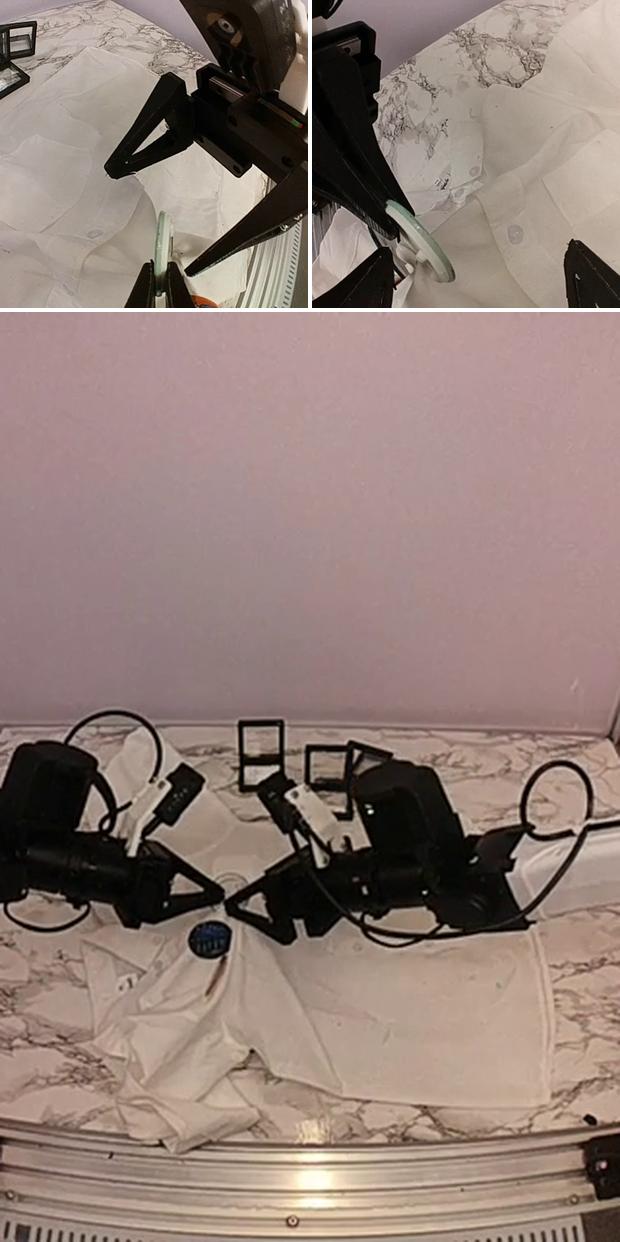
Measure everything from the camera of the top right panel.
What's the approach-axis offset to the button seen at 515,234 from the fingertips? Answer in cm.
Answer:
about 9.8 cm
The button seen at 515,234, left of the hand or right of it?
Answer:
right
